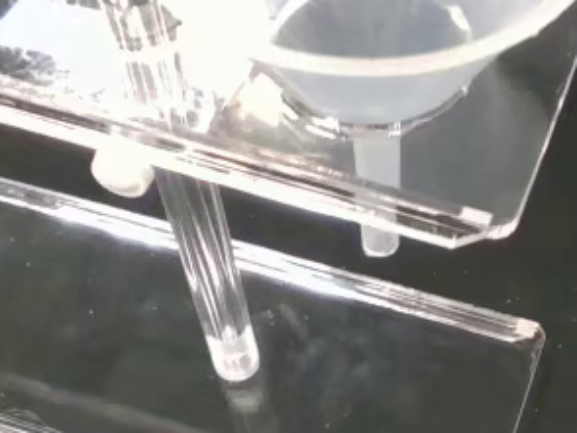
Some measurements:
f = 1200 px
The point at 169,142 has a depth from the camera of 259 mm.
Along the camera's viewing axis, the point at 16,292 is 450 mm out.
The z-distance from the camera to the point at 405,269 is 440 mm.
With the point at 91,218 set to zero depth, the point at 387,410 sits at -64 mm.
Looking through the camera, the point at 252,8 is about 253 mm away.
